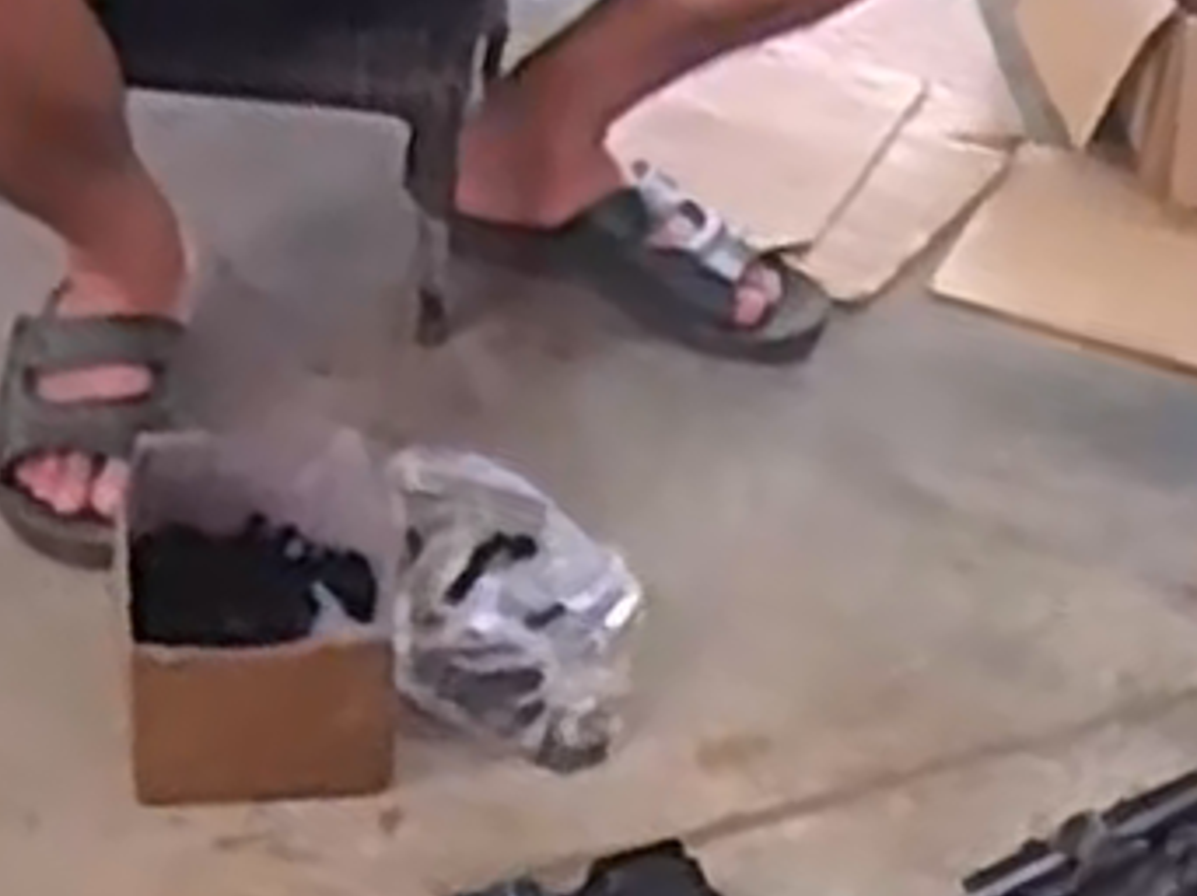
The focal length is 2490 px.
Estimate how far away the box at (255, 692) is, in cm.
133.0
